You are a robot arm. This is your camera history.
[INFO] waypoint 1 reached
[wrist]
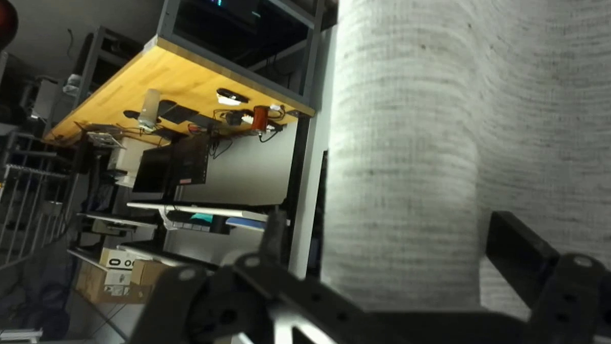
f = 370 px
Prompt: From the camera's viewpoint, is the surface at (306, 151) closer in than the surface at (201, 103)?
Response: Nope

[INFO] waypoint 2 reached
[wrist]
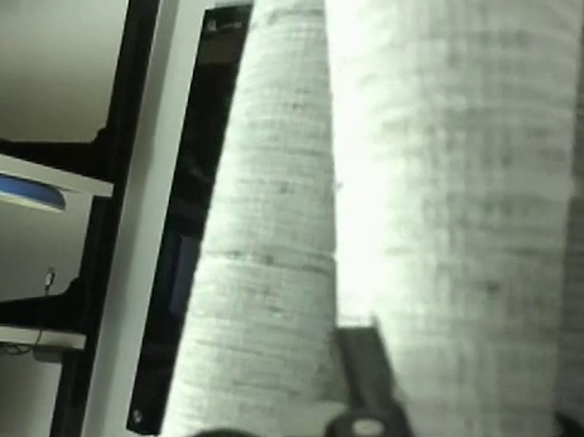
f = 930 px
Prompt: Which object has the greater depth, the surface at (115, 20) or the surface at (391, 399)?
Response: surface at (115, 20)

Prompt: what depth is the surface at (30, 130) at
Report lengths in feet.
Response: 8.5

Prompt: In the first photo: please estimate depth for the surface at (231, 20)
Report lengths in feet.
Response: 6.1

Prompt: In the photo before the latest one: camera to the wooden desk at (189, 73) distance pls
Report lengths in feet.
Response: 5.5

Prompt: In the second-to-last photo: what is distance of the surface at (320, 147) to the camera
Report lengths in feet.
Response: 7.6

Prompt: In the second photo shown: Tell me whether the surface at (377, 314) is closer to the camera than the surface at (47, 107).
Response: Yep

